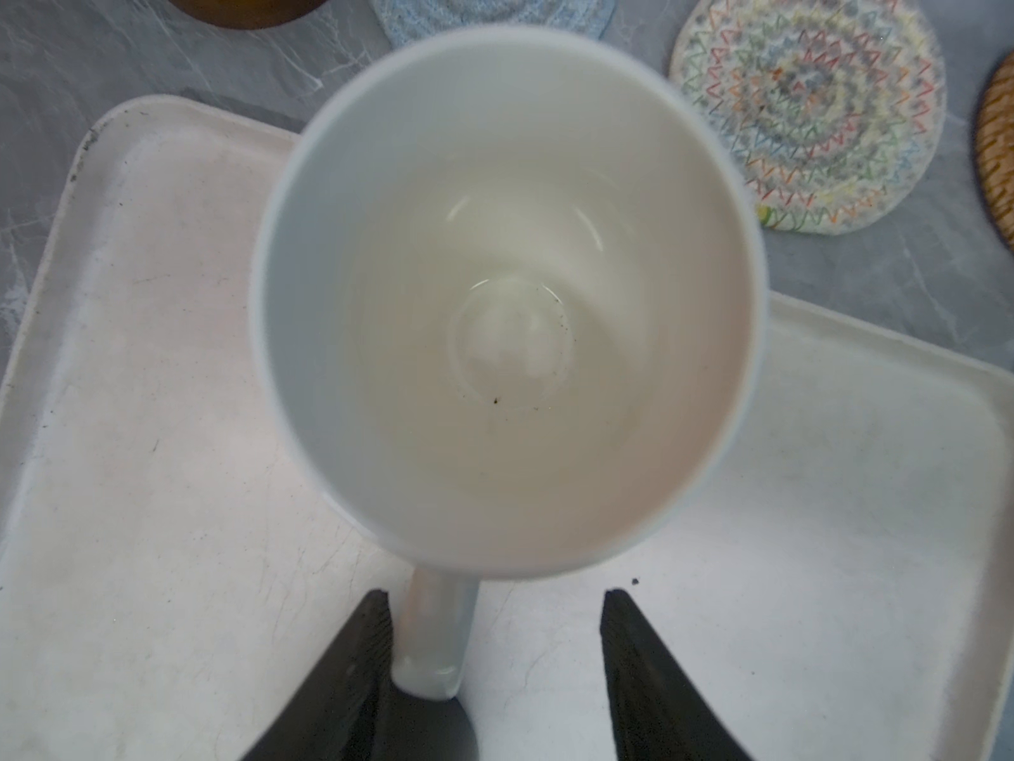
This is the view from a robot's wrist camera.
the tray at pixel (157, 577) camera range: 0.170 meters
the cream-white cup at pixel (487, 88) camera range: 0.074 meters
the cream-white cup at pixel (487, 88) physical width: 0.080 meters
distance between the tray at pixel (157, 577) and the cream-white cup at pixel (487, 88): 0.207 meters
